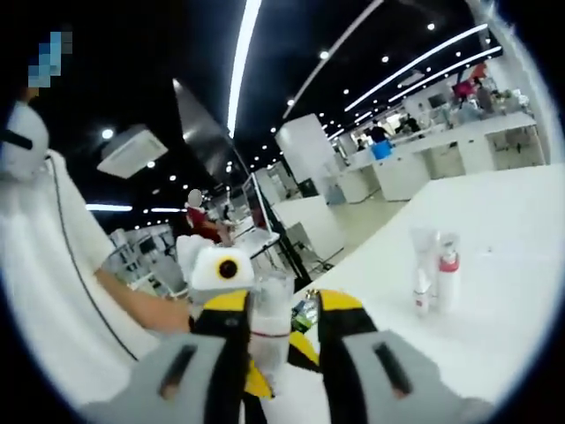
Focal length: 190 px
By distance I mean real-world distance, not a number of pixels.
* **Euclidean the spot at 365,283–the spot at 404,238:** 0.2 meters
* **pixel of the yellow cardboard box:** no yellow cardboard box in this image
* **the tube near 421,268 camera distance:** 0.2 meters
